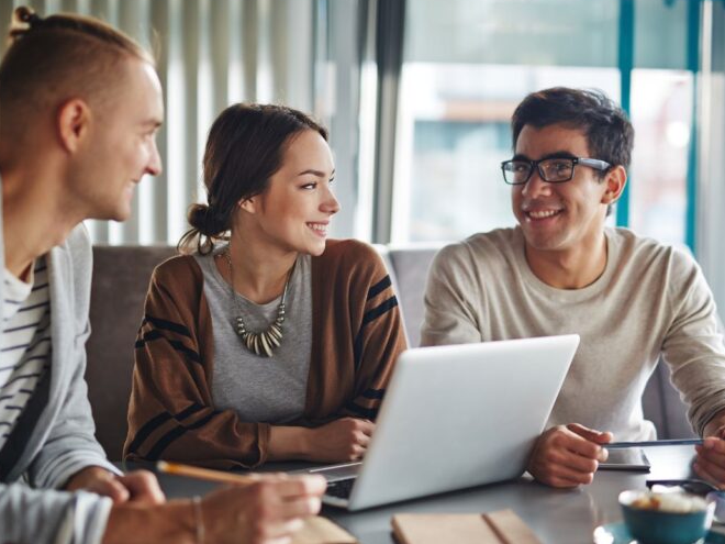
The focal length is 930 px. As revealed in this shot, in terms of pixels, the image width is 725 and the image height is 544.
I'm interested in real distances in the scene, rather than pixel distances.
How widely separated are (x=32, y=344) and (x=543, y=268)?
1123 millimetres

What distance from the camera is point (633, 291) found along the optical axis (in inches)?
78.8

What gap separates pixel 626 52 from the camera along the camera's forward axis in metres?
3.57

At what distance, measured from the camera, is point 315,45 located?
3539 mm

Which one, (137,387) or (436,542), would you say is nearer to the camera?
(436,542)

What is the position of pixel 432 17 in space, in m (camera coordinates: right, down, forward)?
(0.26, -0.96, 3.54)

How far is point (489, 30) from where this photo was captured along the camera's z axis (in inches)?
140

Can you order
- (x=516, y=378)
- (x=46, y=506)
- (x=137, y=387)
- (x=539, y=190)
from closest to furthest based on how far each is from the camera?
1. (x=46, y=506)
2. (x=516, y=378)
3. (x=137, y=387)
4. (x=539, y=190)

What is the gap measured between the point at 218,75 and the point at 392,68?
2.13 ft

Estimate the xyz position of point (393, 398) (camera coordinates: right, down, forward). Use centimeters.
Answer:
(4, 15, 111)

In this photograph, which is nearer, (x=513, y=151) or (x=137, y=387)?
(x=137, y=387)

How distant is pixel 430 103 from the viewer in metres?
3.58

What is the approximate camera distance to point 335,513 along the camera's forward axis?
1.17 metres

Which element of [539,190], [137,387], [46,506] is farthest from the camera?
[539,190]

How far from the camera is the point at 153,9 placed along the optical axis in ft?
11.2

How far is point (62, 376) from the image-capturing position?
4.18 ft

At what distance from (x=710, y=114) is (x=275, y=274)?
8.02 ft

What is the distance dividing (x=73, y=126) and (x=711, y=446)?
3.29 ft

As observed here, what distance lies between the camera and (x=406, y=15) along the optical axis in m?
3.45

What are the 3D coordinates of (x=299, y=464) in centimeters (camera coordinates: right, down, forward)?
(-10, 30, 146)

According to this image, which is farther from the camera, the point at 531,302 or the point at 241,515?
the point at 531,302

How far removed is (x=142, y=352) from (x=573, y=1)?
102 inches

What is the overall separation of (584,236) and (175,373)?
0.94m
